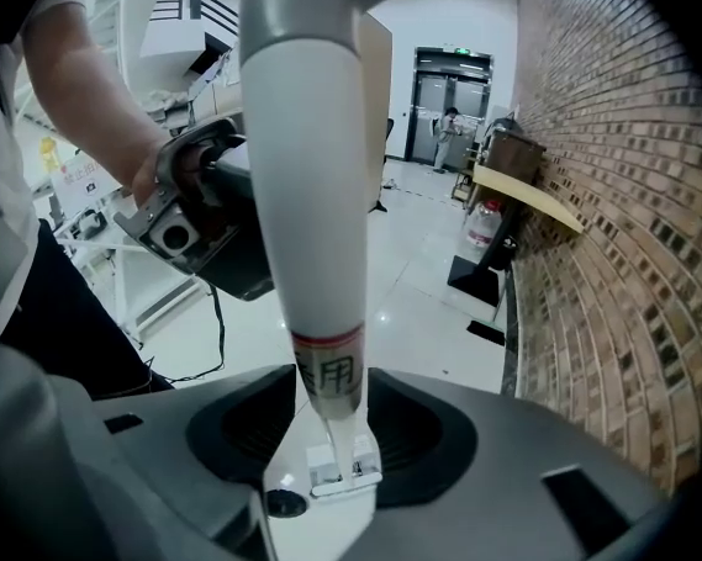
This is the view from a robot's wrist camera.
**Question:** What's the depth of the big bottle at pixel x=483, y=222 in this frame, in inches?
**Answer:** 48.7 inches

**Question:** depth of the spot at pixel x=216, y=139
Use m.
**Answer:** 0.090 meters

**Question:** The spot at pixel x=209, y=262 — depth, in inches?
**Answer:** 4.8 inches

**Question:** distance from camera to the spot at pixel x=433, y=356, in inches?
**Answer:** 33.5 inches

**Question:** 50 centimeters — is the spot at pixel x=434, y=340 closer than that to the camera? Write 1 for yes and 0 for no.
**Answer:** 0

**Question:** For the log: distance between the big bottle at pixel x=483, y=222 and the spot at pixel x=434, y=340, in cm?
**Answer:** 98.8 centimeters

